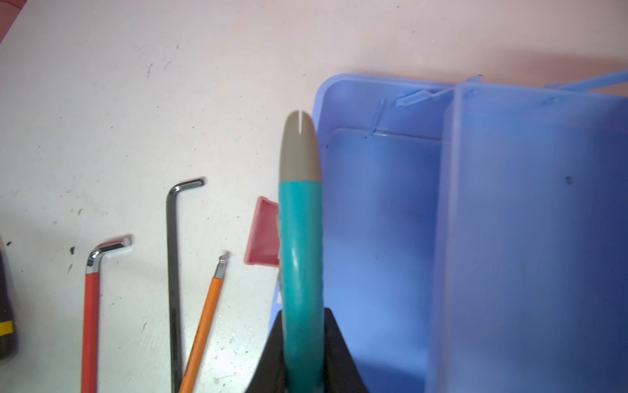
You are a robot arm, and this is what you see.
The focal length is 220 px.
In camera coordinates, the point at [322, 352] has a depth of 0.061 m.
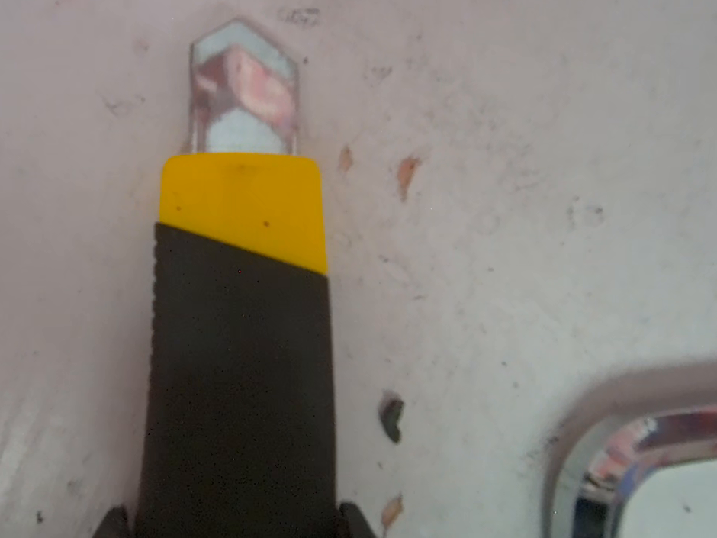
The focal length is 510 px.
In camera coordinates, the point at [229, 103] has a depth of 0.091 m.
